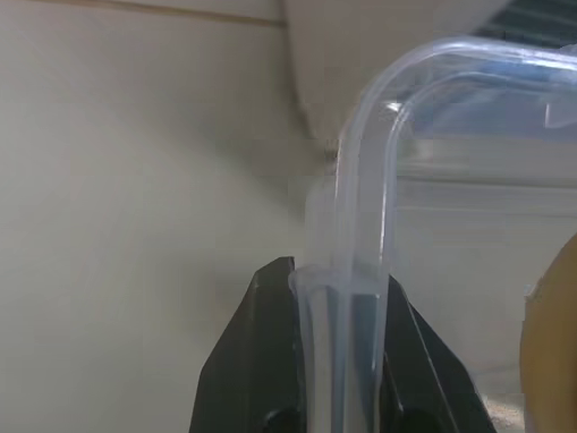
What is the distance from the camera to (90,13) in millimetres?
185

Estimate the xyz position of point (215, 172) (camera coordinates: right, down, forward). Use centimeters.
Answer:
(-2.9, -1.8, 18.2)

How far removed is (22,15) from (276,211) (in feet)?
0.414

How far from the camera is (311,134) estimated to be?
7.59 inches

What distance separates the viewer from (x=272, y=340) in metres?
0.066

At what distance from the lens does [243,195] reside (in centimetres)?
18.1

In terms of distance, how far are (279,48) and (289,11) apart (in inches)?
0.79

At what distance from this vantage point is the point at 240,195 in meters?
0.181

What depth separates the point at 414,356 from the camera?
0.066m

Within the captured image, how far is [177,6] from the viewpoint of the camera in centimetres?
19.7

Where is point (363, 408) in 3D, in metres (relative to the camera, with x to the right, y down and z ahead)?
(0.011, 0.029, 0.065)

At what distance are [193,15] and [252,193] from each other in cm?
8.5

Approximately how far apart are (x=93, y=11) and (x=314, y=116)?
0.101m

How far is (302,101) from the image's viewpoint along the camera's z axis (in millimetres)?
198

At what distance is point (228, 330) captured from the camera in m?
0.072

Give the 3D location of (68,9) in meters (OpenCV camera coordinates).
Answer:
(-0.089, -0.084, 0.182)
